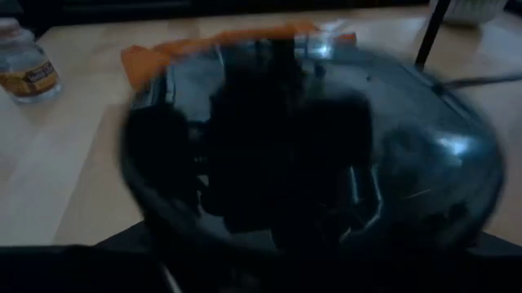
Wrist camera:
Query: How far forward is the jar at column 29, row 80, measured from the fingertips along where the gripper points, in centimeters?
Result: 13.1
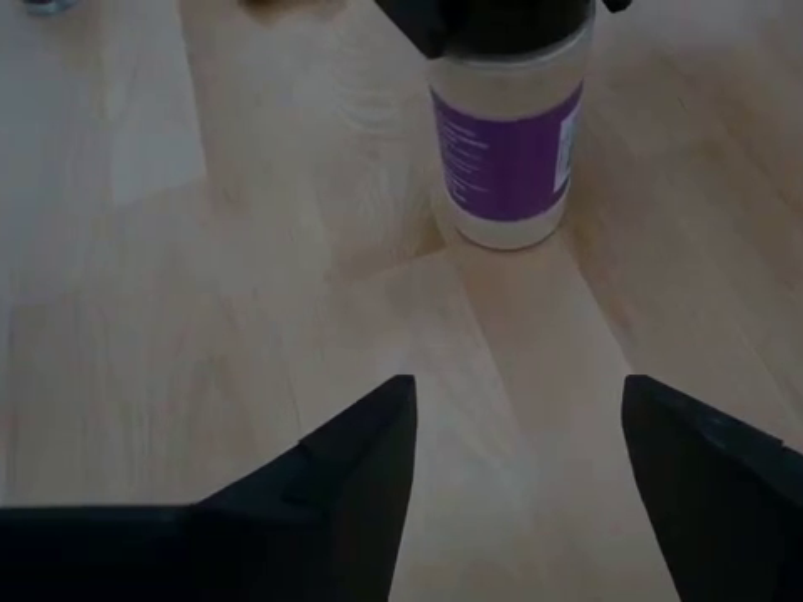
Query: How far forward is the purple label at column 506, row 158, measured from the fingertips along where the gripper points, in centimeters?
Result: 6.8
